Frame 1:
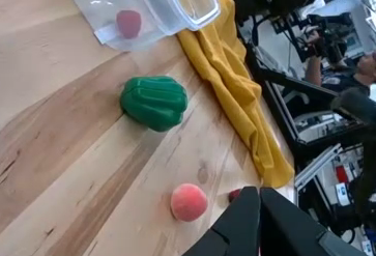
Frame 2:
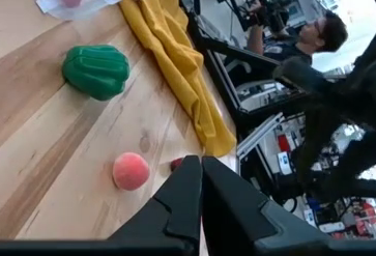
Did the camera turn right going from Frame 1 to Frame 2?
yes
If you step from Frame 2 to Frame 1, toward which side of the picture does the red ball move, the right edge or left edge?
right edge
